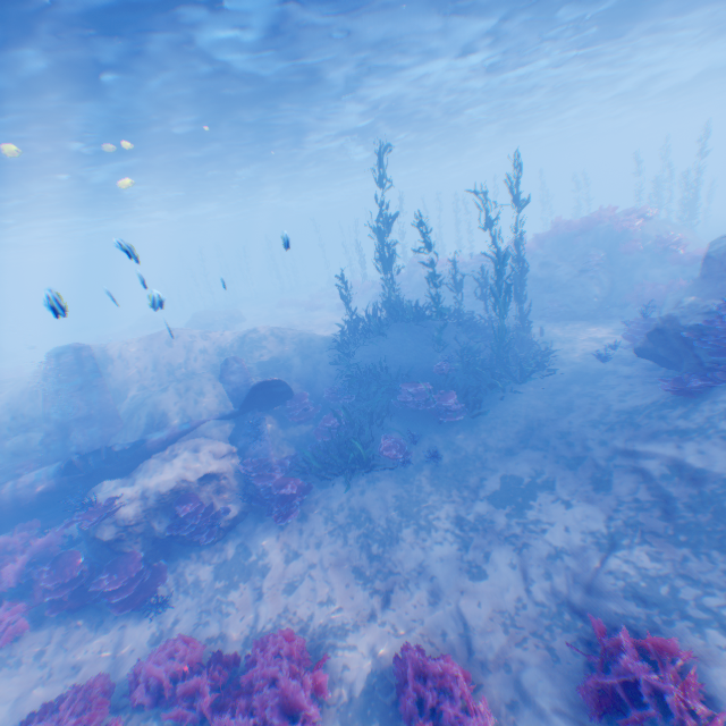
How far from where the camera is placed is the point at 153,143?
2003cm

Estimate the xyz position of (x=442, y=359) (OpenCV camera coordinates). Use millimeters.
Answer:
(3100, -154, 14070)

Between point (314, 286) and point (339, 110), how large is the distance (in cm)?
3171

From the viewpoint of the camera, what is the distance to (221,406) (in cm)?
1320

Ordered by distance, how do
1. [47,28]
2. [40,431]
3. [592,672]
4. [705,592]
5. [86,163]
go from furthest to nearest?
[86,163] → [40,431] → [47,28] → [705,592] → [592,672]

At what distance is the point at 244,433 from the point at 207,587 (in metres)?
4.54

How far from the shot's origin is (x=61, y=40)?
406 inches

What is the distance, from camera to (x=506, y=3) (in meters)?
13.2

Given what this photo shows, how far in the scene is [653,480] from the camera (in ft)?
24.1

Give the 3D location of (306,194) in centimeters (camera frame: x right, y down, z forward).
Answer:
(-852, -2557, 5509)

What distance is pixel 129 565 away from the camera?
359 inches

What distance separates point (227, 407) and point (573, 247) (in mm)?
20098

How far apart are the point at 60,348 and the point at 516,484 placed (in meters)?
18.5

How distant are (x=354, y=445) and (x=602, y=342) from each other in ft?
35.5

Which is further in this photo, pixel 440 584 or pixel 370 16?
pixel 370 16

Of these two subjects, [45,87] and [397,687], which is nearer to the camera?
[397,687]

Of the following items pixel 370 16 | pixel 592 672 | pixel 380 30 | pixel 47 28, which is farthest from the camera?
pixel 380 30

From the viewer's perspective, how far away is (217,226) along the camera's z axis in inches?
3022

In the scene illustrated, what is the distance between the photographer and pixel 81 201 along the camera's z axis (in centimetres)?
2994

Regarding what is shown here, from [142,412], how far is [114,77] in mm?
11879

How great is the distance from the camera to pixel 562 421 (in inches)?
402

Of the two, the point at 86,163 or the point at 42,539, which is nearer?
the point at 42,539

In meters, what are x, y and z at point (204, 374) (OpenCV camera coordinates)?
(-6.23, 0.47, 14.30)
